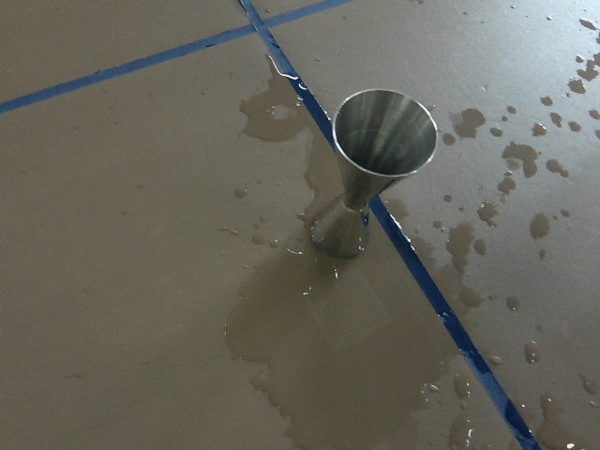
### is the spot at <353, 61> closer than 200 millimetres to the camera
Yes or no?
No.

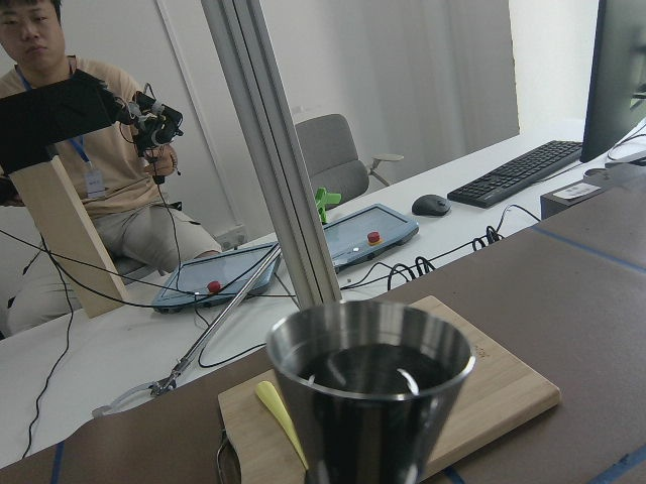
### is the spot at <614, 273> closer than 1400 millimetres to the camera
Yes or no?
Yes.

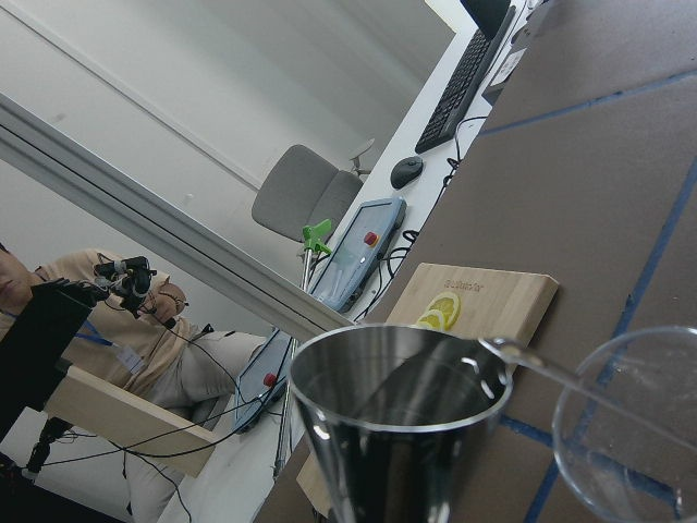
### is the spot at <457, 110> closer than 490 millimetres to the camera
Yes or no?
No.

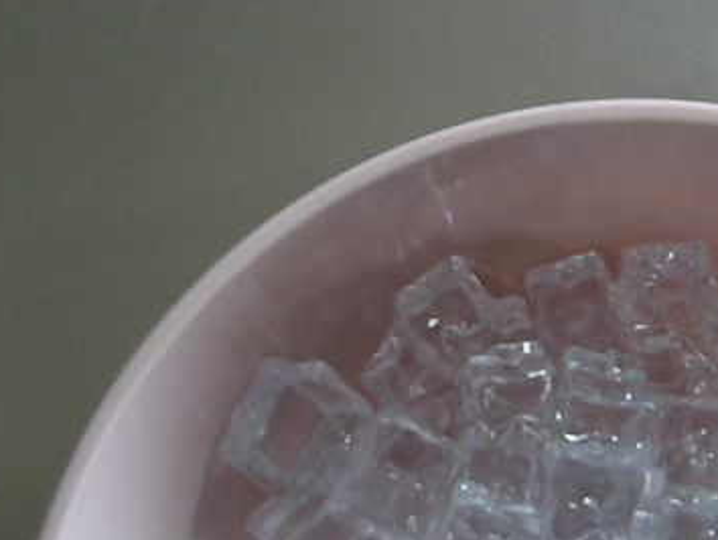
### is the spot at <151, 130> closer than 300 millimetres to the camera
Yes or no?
Yes.

